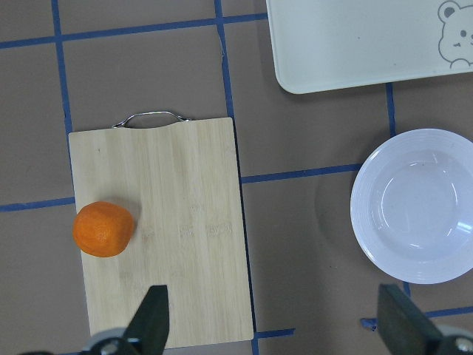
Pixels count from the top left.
Question: To centre the orange near (104, 225) by trimming the frame, which side should I trim, right or left?
Answer: right

Question: To spot the orange near (104, 225) near the end of an edge-to-edge sweep of the photo, should the sweep begin at the right or left edge?
Answer: right

